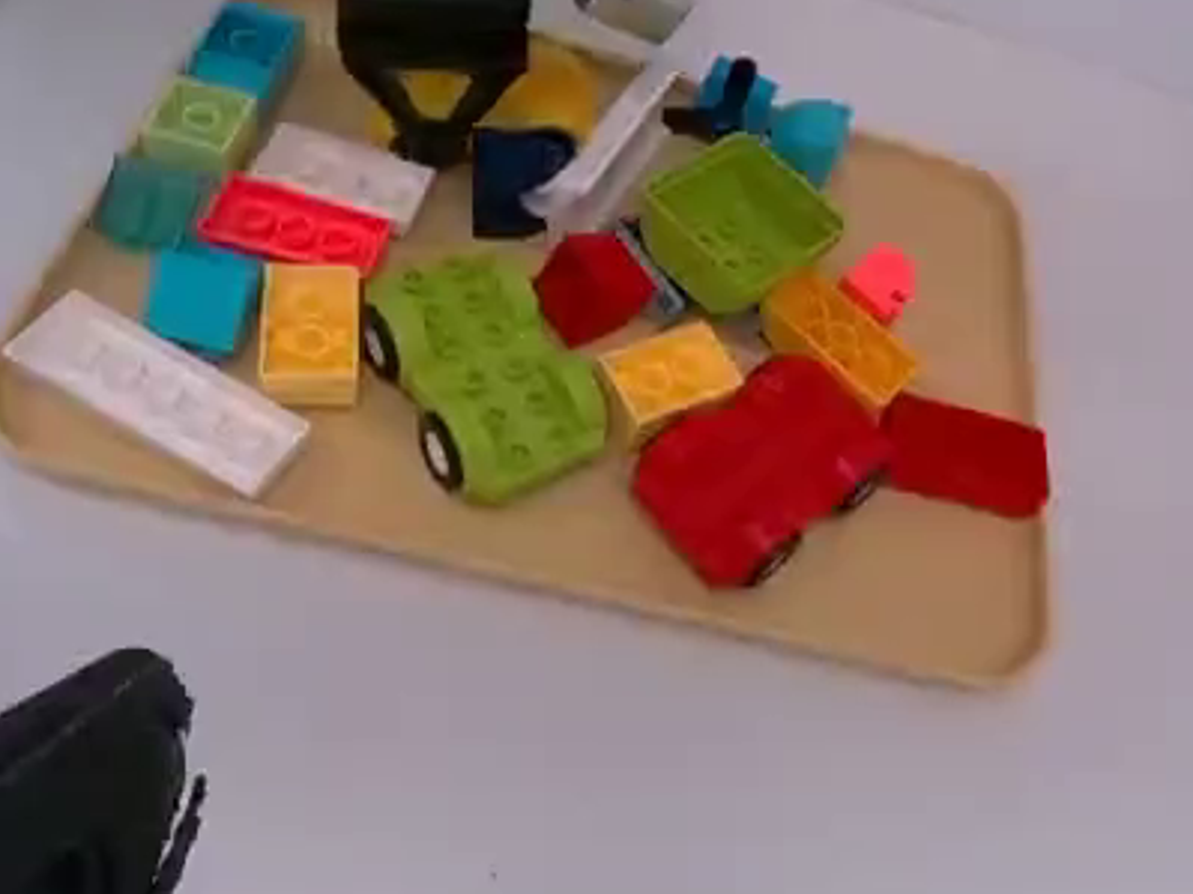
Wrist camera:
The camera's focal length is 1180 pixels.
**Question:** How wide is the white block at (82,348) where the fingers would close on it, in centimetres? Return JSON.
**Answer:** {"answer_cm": 3.2}

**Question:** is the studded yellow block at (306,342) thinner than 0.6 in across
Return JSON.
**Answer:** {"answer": false}

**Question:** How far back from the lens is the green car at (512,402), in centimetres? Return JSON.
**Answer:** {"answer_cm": 41.2}

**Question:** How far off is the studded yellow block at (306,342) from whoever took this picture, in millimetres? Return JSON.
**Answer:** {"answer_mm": 406}

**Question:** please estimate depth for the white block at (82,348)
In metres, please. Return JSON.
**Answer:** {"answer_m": 0.390}

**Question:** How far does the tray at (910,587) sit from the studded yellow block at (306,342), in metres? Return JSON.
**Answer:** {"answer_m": 0.235}

